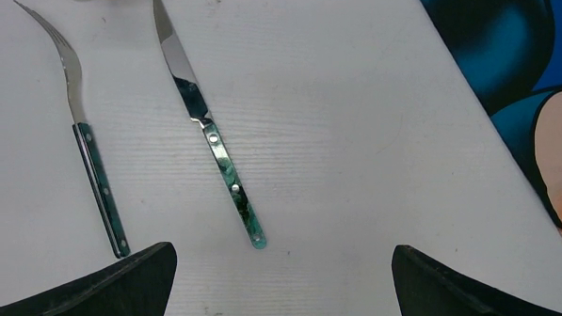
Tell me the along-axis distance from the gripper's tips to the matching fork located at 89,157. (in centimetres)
13.7
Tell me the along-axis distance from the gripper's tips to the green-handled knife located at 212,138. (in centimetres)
16.5
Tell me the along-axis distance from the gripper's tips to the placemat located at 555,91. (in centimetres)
23.4
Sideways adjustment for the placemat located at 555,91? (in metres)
right 0.257
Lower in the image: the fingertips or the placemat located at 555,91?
the fingertips
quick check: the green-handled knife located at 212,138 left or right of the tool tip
left
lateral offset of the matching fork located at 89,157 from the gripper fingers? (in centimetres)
left 16.3
